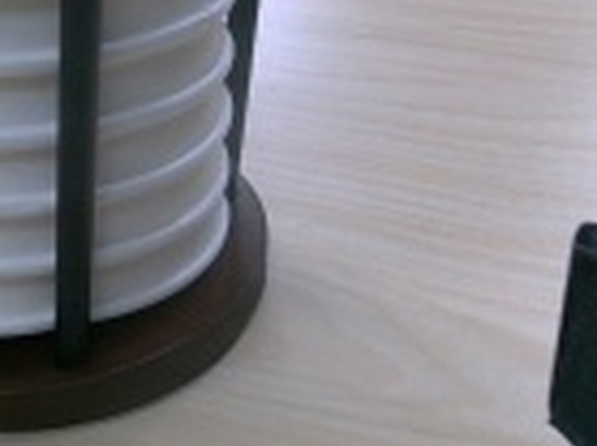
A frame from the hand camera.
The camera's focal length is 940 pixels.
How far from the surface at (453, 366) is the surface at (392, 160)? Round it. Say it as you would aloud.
Three inches.
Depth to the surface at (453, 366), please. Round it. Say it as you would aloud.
Eight inches.
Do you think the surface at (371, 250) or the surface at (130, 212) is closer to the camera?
The surface at (130, 212).
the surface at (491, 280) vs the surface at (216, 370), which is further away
The surface at (491, 280).
